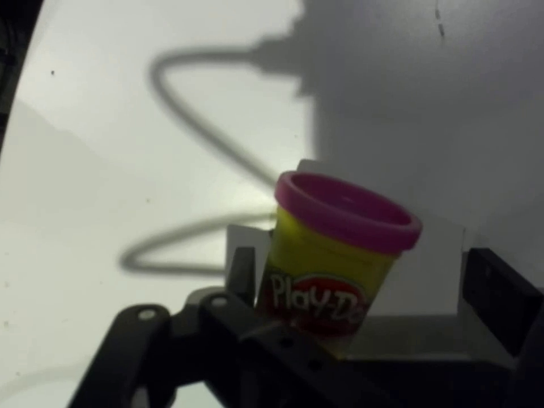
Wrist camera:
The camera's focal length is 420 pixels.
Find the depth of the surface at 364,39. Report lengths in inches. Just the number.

6.2

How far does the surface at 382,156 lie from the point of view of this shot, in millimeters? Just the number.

162

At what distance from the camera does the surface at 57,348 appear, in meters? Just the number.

0.196

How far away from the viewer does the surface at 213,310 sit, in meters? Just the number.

0.113

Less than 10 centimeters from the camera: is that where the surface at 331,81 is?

no

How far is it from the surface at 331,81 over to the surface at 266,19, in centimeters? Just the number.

3.5

